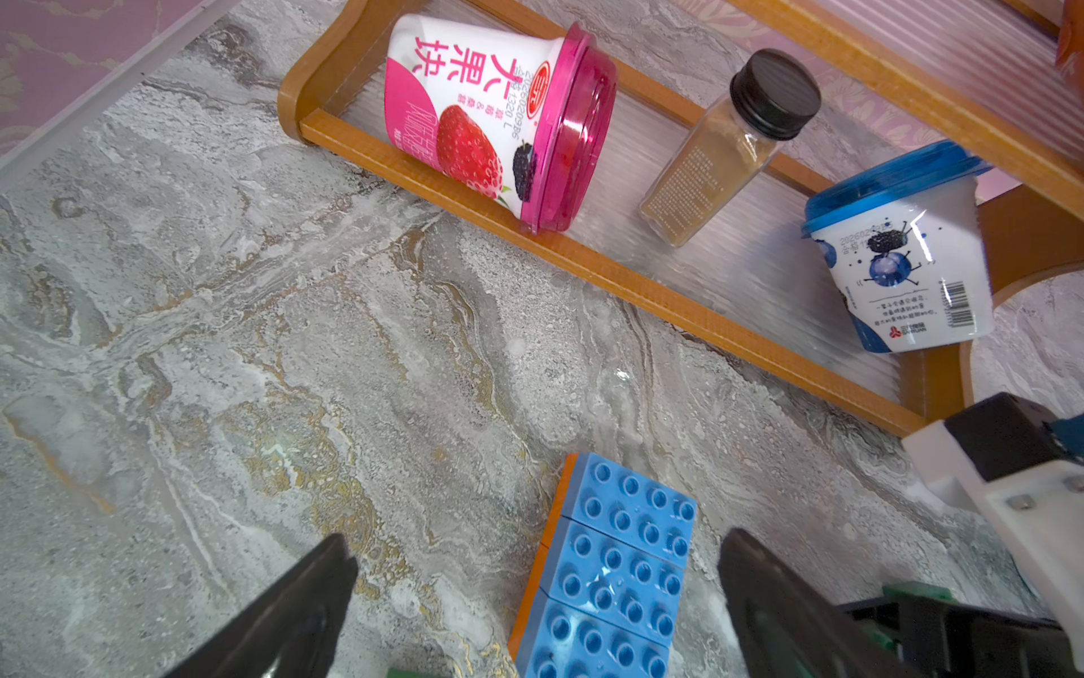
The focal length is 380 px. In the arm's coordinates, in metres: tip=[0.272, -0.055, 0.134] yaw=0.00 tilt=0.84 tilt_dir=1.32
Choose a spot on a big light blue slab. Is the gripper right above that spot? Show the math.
Big light blue slab: at (616, 563)
Where the gripper would land: (476, 508)
Gap right in the picture ≈ 0.061 m
Gap up in the picture ≈ -0.021 m
Picture right, in the arm's axes = (cos(yaw), sin(yaw)) = (cos(0.00), sin(0.00)) = (1.000, 0.000)
Picture up, in the arm's axes = (-sin(yaw), cos(yaw)) = (0.000, 1.000)
Move = gap right × picture right + gap up × picture up = 0.061 × (1.000, 0.000) + (-0.021) × (0.000, 1.000) = (0.061, -0.021) m
Goal = tip + move = (0.272, -0.055) + (0.061, -0.021) = (0.333, -0.076) m
Length of the move = √(0.061² + (-0.021)²) = 0.065 m
Lined up (within 0.02 m)? 0.065 ≥ 0.02, so no
